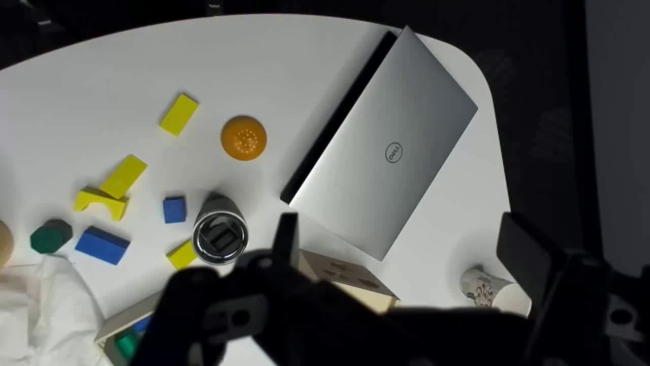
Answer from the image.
Pushing the yellow block at (123, 177) away from the orange-yellow dotted ball: right or left, camera view? left
The gripper is over the yellow block at (123, 177) and must go to the orange-yellow dotted ball. Which way across the image should it move, right or left? right
